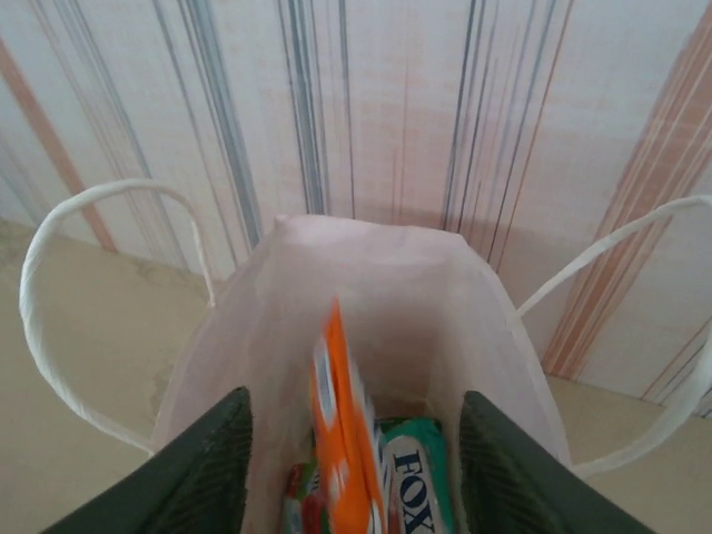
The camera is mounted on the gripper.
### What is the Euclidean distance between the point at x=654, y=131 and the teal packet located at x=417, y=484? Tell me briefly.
~28.7 centimetres

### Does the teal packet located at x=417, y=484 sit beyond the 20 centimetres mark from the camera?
yes

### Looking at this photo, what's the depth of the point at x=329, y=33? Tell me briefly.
About 31.2 centimetres from the camera.

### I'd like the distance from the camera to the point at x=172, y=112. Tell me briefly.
Roughly 42.0 centimetres.

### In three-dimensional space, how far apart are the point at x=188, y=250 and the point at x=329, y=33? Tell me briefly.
They're about 35.9 centimetres apart.

